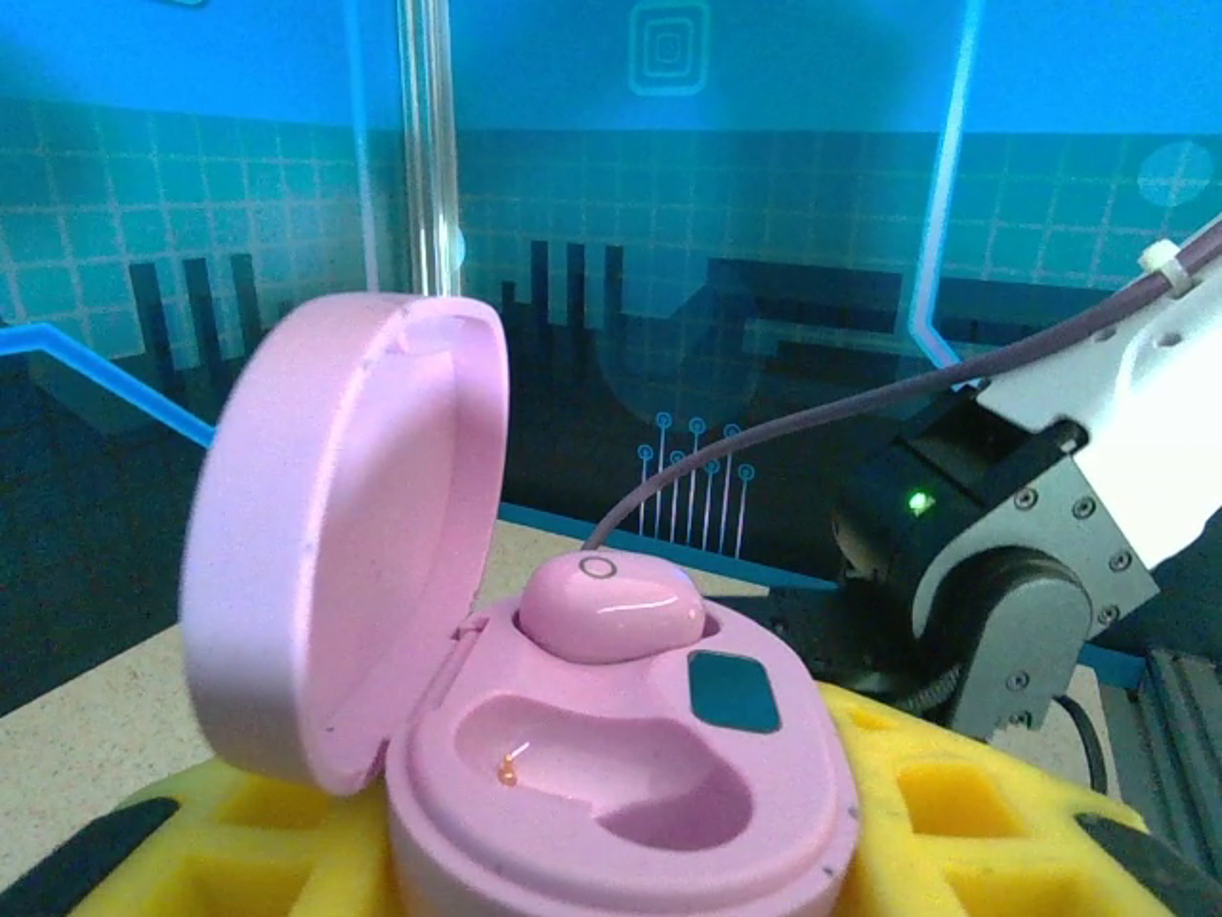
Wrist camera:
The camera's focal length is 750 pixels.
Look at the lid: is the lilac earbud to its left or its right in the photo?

Right.

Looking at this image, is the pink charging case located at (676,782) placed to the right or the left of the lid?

Right.

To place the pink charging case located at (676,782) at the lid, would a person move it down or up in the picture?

Up.

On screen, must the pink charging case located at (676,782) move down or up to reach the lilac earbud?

Up.

